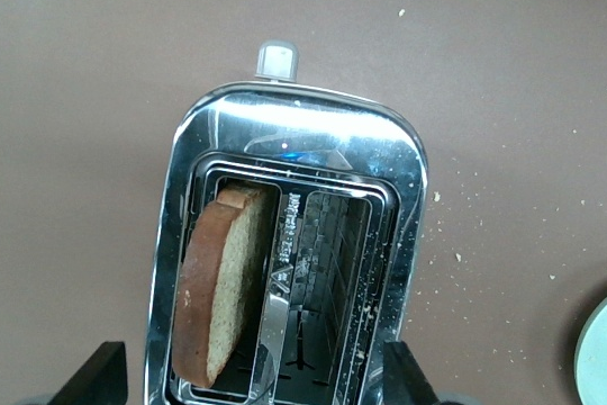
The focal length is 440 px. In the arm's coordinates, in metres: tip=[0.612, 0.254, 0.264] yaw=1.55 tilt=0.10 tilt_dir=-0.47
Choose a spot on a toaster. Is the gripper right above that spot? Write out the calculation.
Toaster: pixel (287, 282)
Where the gripper would land: (271, 267)
Offset right in the image ≈ 0.008 m
Offset up in the image ≈ -0.009 m
Image right, in the arm's axes = (cos(yaw), sin(yaw)) = (cos(1.55), sin(1.55)) = (0.021, 1.000)
Image up, in the arm's axes = (-sin(yaw), cos(yaw)) = (-1.000, 0.021)
Move = offset right × image right + offset up × image up = 0.008 × (0.021, 1.000) + (-0.009) × (-1.000, 0.021) = (0.009, 0.008) m
New position = tip + move = (0.612, 0.254) + (0.009, 0.008) = (0.621, 0.262) m
Distance to move = √(0.009² + 0.008²) = 0.012 m
Lined up (within 0.02 m)? 0.012 < 0.02, so yes
